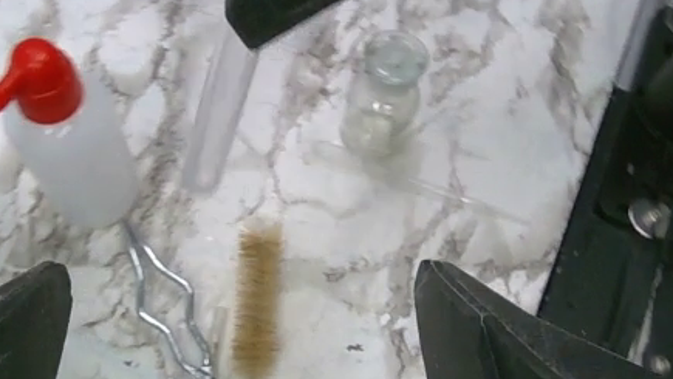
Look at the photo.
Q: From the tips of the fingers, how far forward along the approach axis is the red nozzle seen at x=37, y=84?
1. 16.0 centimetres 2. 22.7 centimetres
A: 1
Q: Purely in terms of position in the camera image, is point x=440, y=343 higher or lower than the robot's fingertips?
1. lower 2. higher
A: 1
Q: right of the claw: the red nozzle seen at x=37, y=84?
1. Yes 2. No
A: 2
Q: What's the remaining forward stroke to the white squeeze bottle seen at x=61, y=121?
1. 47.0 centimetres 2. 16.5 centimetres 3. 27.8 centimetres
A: 2
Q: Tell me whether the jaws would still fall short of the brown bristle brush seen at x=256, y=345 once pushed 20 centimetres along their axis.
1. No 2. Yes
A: 1
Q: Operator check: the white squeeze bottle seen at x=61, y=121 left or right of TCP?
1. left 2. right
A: 1
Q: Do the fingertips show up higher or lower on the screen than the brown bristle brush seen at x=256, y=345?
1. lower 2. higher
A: 2
